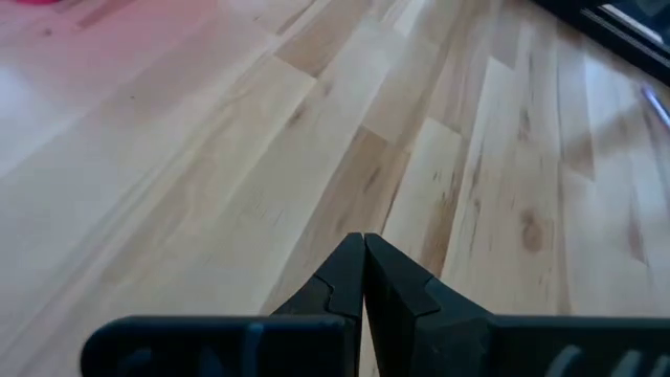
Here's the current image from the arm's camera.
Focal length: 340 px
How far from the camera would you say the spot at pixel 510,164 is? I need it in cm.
The spot at pixel 510,164 sits about 28.3cm away.
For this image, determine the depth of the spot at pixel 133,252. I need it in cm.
Roughly 15.7cm.
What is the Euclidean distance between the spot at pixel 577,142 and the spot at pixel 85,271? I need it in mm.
Best guess: 409mm.
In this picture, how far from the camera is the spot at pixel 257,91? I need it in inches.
The spot at pixel 257,91 sits about 9.0in away.
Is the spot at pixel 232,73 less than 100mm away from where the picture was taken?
No
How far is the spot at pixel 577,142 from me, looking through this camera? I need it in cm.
The depth is 33.8cm.
